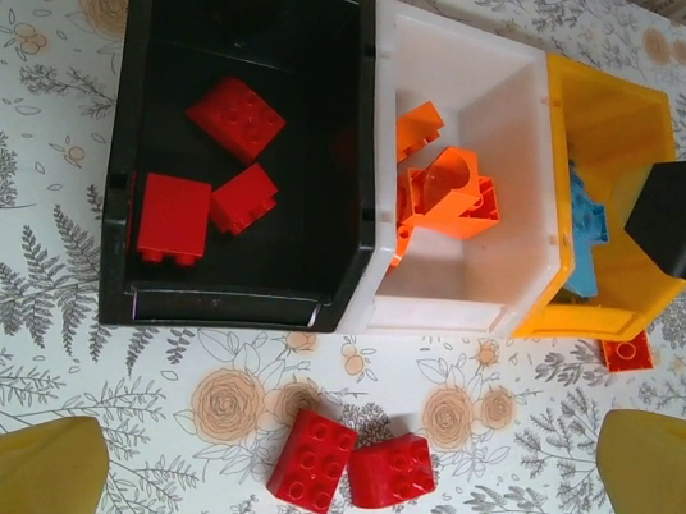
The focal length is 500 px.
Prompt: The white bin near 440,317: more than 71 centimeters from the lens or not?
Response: No

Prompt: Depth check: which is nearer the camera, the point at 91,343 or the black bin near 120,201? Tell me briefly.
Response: The black bin near 120,201 is closer.

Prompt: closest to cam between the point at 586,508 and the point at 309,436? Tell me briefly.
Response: The point at 309,436 is the nearer one.

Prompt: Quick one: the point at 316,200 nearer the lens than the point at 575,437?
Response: Yes

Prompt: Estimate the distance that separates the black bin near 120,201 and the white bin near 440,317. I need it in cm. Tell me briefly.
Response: That's roughly 18.4 centimeters.

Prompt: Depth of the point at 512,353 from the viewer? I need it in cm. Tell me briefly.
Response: It's roughly 36.3 centimeters from the lens.

